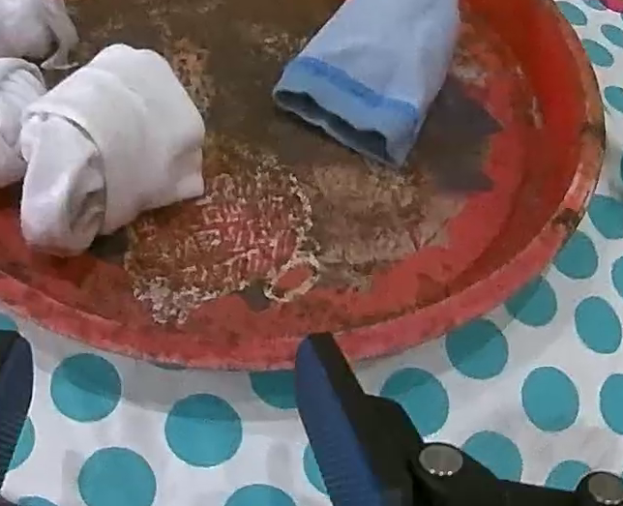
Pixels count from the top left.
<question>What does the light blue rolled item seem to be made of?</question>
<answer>Fabric</answer>
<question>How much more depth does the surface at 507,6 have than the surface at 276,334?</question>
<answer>9.4 cm</answer>
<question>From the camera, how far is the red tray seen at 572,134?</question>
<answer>23.5 cm</answer>
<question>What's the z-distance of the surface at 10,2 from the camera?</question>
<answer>22.9 cm</answer>
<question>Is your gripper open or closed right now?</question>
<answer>It's open.</answer>
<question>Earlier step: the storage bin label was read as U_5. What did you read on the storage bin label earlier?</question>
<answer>The storage bin label read U_5.</answer>
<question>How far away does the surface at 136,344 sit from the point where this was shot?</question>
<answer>15.5 cm</answer>
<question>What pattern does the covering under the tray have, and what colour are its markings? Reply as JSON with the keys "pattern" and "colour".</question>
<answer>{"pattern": "polka dots", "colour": "teal"}</answer>
